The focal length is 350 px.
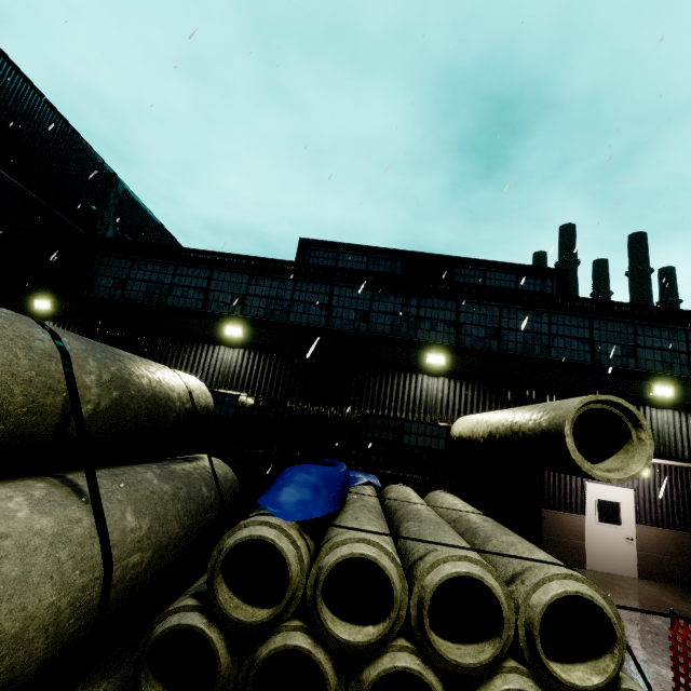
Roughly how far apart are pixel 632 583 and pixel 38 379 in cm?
1423

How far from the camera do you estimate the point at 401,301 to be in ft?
34.7

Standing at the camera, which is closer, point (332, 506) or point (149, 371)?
point (332, 506)

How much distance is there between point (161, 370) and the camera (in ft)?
21.1

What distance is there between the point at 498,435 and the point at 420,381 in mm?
3619

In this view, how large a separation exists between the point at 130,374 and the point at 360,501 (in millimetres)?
4151

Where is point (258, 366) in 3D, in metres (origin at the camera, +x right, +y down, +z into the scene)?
(-2.53, 0.61, 10.05)

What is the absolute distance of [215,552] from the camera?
3758mm

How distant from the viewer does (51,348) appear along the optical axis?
12.9 ft

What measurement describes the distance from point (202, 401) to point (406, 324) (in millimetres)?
6009

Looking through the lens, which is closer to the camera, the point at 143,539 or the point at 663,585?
the point at 143,539

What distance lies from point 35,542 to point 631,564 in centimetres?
1425

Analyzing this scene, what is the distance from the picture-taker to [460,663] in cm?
336

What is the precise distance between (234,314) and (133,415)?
5.72 meters

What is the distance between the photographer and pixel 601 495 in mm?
10812

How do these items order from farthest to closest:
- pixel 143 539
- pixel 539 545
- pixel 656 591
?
1. pixel 656 591
2. pixel 539 545
3. pixel 143 539

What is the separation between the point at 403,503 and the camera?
258 inches

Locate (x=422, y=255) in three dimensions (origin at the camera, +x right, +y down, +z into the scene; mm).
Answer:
(3149, -3678, 14094)

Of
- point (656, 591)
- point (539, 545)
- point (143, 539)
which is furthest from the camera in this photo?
point (656, 591)

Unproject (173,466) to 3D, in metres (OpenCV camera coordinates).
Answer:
(-2.96, 2.09, 5.93)

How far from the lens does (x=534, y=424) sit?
507cm

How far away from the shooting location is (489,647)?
346 centimetres
